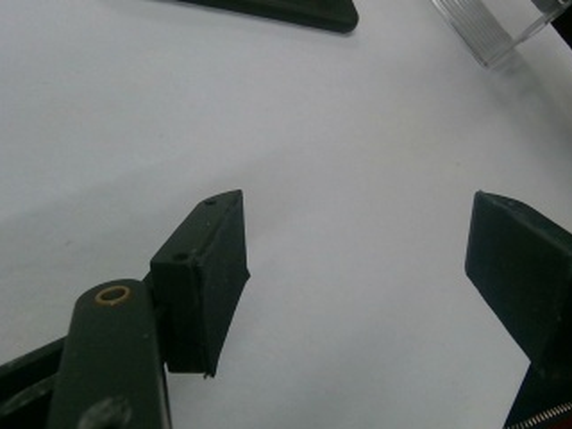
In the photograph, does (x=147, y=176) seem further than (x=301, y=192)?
No

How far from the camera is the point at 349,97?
0.24 m

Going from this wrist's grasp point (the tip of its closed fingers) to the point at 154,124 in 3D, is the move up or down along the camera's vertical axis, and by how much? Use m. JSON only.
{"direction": "up", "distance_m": 0.041}

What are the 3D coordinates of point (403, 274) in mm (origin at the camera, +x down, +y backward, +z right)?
(32, -201, 62)

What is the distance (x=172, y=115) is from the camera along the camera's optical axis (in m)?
0.18

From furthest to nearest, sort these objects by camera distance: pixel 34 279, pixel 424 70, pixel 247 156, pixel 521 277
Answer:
pixel 424 70
pixel 247 156
pixel 34 279
pixel 521 277

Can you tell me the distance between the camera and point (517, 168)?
29.3cm

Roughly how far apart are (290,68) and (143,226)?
4.98 inches

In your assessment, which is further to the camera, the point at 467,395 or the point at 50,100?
the point at 467,395

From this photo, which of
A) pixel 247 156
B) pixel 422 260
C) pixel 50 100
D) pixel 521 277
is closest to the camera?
pixel 521 277

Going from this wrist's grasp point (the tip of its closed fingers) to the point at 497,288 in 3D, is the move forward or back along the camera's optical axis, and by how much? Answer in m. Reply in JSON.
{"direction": "back", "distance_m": 0.018}

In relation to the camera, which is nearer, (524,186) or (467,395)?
(467,395)

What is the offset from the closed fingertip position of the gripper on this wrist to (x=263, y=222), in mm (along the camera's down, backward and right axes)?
(2, -67, -29)

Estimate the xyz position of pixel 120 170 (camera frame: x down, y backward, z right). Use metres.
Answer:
(-0.017, -0.159, -0.065)

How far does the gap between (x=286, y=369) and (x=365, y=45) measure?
21.8 cm

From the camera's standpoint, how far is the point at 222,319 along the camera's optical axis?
0.09 metres

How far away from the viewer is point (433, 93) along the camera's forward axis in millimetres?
280

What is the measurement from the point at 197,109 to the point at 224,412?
0.13m

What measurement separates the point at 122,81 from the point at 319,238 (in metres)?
0.11

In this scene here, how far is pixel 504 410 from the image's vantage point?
194mm

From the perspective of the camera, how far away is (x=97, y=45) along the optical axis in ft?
0.58

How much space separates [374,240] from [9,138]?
0.526 ft

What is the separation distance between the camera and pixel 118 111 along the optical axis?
6.63 inches

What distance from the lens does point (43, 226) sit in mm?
140

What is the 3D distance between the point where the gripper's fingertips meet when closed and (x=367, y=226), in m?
0.10

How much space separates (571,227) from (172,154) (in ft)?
1.02

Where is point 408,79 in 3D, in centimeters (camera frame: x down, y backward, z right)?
(-9.7, -27.3, 8.8)
